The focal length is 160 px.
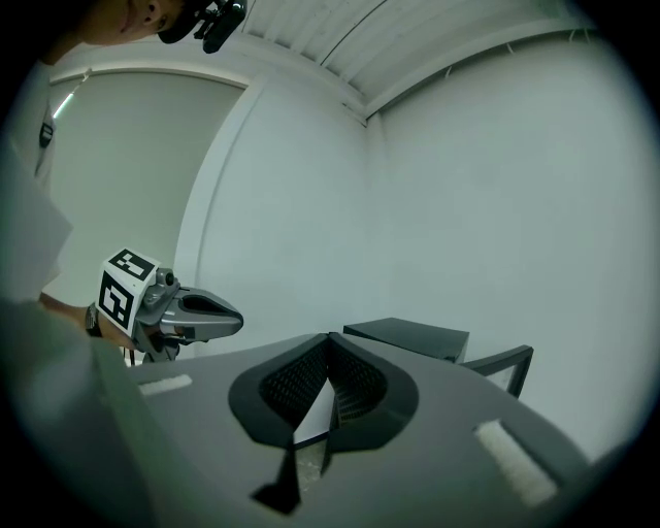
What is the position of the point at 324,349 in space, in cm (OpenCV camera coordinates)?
(-0.5, 5.9, 9.7)

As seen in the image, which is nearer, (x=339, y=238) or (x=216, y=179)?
(x=216, y=179)

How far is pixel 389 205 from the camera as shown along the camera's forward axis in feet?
3.03

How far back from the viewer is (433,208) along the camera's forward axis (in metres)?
0.71

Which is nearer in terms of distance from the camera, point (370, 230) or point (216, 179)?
point (216, 179)

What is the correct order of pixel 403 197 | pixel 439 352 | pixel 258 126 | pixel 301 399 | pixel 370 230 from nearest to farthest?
pixel 301 399, pixel 439 352, pixel 258 126, pixel 403 197, pixel 370 230

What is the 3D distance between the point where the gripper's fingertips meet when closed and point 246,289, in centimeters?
61.6

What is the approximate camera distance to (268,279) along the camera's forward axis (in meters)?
0.66

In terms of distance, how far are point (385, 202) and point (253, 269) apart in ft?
2.84

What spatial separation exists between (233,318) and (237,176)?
679mm

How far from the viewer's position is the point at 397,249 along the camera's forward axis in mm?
853

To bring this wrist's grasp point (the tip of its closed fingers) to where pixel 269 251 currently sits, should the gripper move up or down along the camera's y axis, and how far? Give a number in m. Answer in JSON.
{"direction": "up", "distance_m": 0.099}

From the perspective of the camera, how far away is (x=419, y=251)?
2.481 feet

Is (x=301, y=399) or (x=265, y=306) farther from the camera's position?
(x=265, y=306)

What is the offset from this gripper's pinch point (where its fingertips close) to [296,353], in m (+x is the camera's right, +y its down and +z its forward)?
(-0.012, -0.002, -0.028)

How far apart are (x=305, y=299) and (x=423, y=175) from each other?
3.154 ft

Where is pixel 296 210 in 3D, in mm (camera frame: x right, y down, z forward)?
(-176, -255, 754)

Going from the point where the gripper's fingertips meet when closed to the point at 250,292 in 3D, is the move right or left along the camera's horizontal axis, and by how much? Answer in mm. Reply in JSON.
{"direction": "left", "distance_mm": 341}

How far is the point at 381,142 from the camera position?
1014mm

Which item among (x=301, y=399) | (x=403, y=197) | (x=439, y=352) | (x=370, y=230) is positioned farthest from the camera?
(x=370, y=230)

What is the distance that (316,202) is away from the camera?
0.82m

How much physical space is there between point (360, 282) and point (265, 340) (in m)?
0.64

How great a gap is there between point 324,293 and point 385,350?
760 millimetres

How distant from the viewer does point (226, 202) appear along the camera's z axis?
566mm

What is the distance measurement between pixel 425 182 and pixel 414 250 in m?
0.41

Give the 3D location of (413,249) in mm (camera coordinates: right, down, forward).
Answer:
(440, -66, 785)

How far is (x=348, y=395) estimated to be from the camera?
0.258 ft
